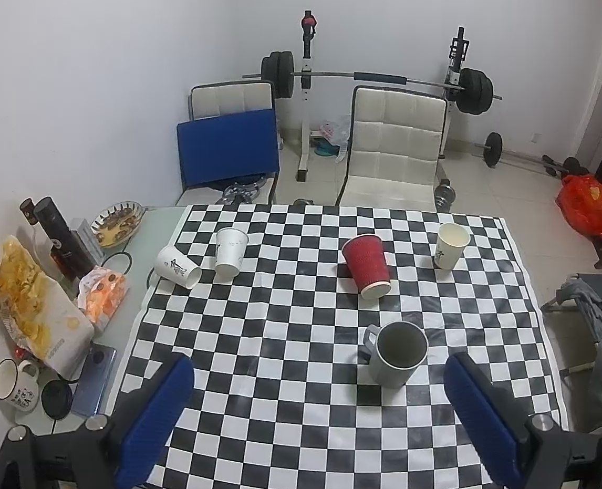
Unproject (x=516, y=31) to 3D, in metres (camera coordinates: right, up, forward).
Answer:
(1.524, 1.595, 1.569)

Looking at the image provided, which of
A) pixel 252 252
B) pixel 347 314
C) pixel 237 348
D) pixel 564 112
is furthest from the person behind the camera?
pixel 564 112

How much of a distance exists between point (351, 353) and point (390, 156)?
101.6 cm

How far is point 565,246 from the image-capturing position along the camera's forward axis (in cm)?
164.9

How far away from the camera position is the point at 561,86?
1.771m

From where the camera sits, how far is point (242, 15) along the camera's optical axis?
5.765 feet

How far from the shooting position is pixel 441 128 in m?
1.184

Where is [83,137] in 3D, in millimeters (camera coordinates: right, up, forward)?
(-590, 295, 695)

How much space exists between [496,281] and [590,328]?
918mm

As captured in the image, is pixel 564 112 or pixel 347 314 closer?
pixel 347 314

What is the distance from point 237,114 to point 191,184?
1.214 feet

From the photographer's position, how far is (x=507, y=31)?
1590 millimetres

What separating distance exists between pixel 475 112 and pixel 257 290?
1.924 m

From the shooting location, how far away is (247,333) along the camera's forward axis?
575 mm

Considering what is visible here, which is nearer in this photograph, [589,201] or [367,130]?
[367,130]

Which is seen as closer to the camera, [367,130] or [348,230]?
[348,230]

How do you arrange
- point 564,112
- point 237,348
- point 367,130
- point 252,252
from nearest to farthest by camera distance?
point 237,348
point 252,252
point 367,130
point 564,112

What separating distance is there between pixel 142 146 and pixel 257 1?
1458 mm

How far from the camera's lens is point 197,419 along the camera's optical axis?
0.460 metres

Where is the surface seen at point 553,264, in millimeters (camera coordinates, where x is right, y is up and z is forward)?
(1551, -103, 1538)

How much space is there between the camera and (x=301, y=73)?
184.8 cm

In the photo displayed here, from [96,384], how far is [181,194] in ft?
3.389

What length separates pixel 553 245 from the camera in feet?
5.428
